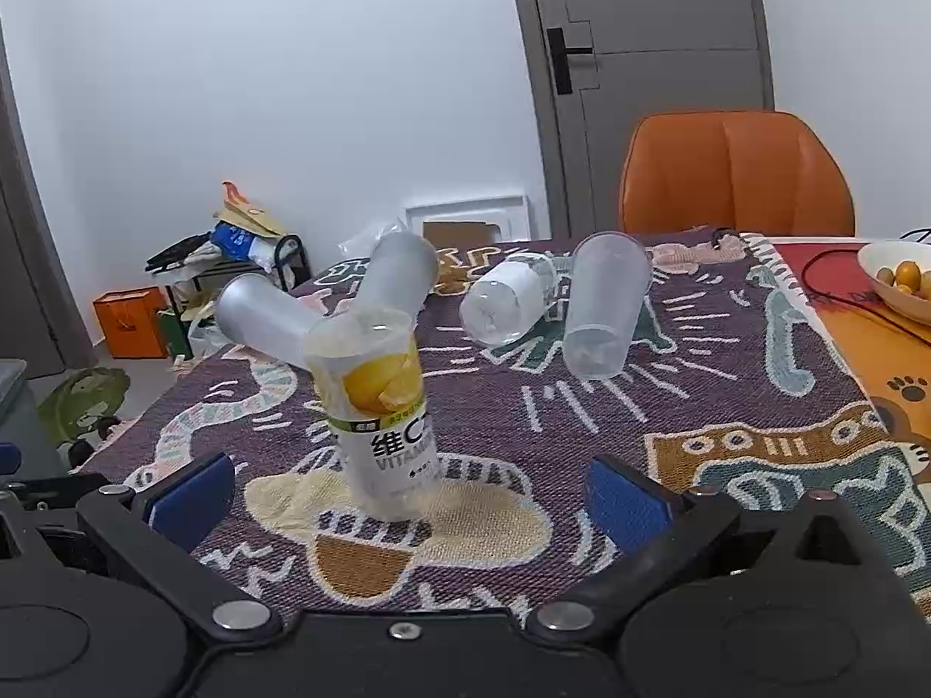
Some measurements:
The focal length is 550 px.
To move the frosted tumbler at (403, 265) onto the spot of the frosted cup at (612, 271) by the shortest path, which way does it go in the image, right or left?
A) left
B) right
B)

Would moving the frosted tumbler leftward in the camera view bring it horizontally closer to the frosted cup at (612, 271)?
A) yes
B) no
B)

First claim: the frosted tumbler is nearer the camera than the lemon-printed cup at (361, 354). Second claim: the lemon-printed cup at (361, 354) is nearer the camera than the frosted tumbler. Which is true, the first claim or the second claim?
A) the first claim
B) the second claim
B)

